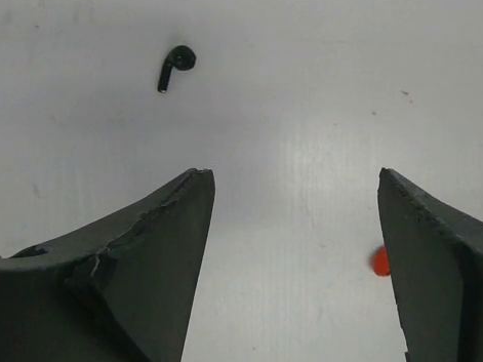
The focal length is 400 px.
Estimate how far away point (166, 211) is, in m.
0.101
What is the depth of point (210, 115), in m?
0.259
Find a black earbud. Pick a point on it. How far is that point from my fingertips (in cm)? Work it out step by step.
Where the fingertips would meet: at (293, 176), depth: about 14.9 cm
Black earbud: at (182, 57), depth: about 24.9 cm
Forward = object depth - fingertip depth = 24.9 - 14.9 = 10.0 cm
Right of the fingertips: about -6.9 cm
Down from the fingertips: about -6.2 cm
Straight-line distance = sqrt(forward^2 + right^2 + down^2) = sqrt(10.0^2 + (-6.9)^2 + (-6.2)^2) = 13.6 cm
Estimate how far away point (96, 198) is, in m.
0.246
